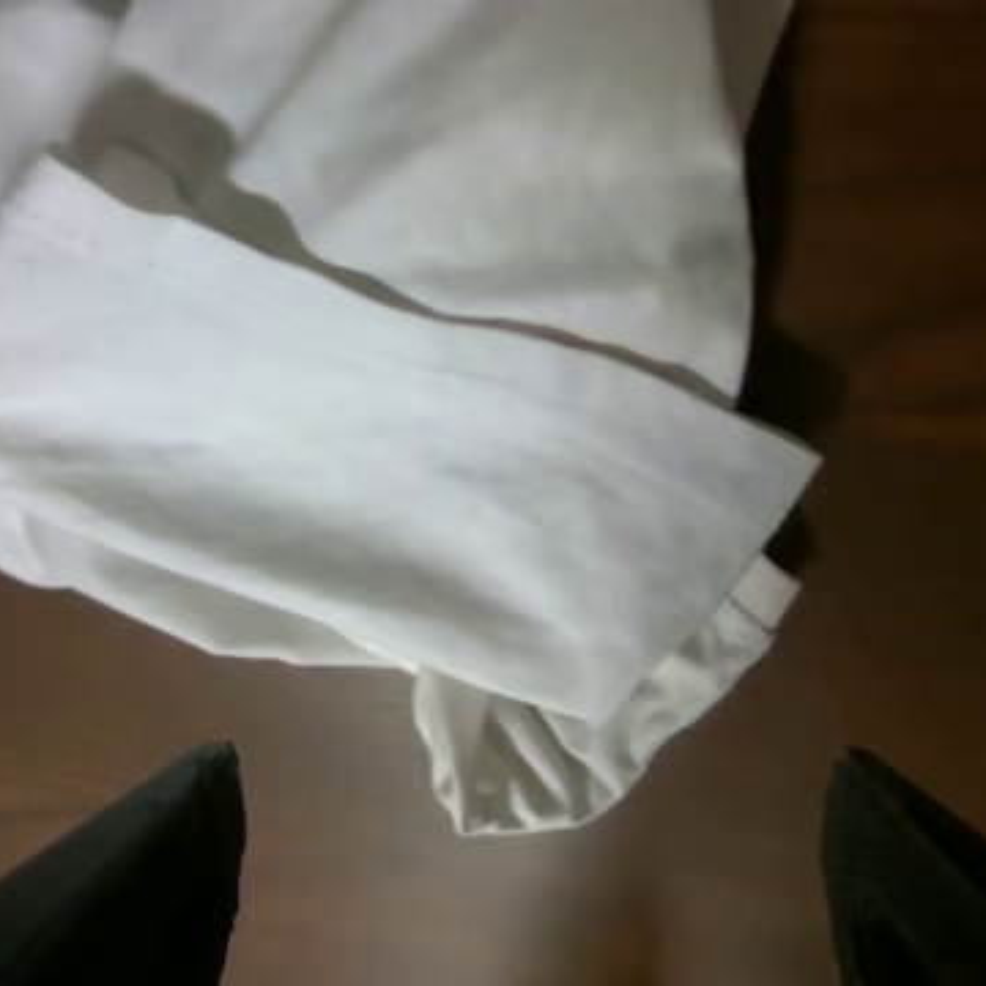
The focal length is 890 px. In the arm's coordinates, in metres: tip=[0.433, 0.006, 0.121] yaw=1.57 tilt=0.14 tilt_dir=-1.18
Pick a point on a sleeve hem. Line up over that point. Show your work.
Sleeve hem: pixel (510, 354)
Spot straight below the gripper: (605, 399)
Offset right in the picture ~ -0.021 m
Offset up in the picture ~ 0.010 m
Picture right, in the arm's axes = (cos(yaw), sin(yaw)) = (cos(1.57), sin(1.57)) = (0.001, 1.000)
Picture up, in the arm's axes = (-sin(yaw), cos(yaw)) = (-1.000, 0.001)
Move = offset right * picture right + offset up * picture up = -0.021 * (0.001, 1.000) + 0.010 * (-1.000, 0.001) = (-0.010, -0.021) m
New position = tip + move = (0.433, 0.006) + (-0.010, -0.021) = (0.423, -0.015) m
Distance to move = sqrt((-0.010)**2 + (-0.021)**2) = 0.023 m
Already lined up (within 0.02 m)? 0.023 >= 0.02, so no
